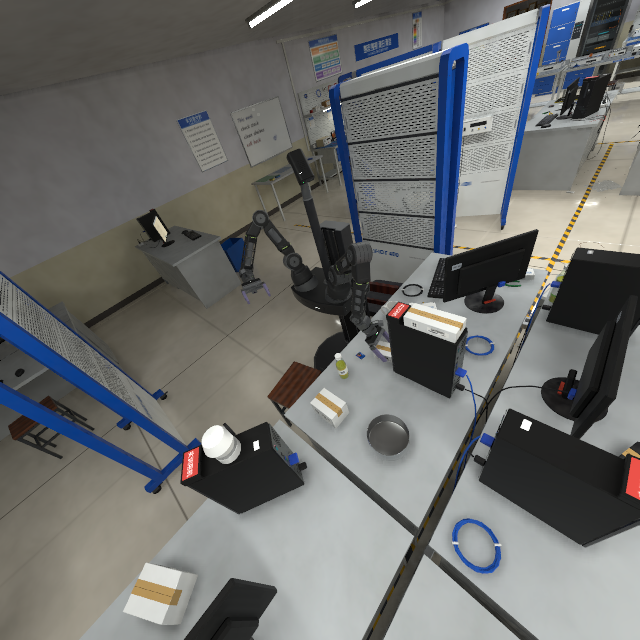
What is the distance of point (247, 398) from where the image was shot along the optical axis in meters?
2.436

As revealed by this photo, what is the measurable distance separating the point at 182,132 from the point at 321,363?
4.597 meters

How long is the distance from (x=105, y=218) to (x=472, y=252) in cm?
491.2

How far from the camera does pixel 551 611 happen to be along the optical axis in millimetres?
709

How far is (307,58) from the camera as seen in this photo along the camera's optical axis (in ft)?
17.924

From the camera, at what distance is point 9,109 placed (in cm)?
308.3

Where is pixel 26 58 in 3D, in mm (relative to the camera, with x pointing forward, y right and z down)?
(2330, -2562, -2282)

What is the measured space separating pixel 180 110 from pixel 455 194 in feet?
14.944

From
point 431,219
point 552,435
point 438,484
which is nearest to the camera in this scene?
point 552,435

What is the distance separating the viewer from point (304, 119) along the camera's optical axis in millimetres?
5807

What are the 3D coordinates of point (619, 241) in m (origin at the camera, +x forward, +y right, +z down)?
(2.686, 3.014, -0.790)

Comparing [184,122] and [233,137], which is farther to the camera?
[233,137]

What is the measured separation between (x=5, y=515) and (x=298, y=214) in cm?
554.5

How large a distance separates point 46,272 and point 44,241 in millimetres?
422

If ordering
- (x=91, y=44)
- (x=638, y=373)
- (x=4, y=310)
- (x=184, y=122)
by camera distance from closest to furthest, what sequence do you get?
(x=638, y=373) → (x=4, y=310) → (x=91, y=44) → (x=184, y=122)

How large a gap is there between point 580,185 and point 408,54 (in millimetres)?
2917

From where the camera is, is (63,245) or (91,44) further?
(63,245)

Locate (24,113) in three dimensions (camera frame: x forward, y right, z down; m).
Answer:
(3.166, -3.505, -2.450)

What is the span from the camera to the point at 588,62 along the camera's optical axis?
524.7cm

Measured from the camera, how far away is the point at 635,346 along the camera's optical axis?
1151mm

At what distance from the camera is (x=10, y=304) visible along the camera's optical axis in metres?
1.377

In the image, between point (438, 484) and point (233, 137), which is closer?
point (438, 484)

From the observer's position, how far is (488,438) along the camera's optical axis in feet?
2.852
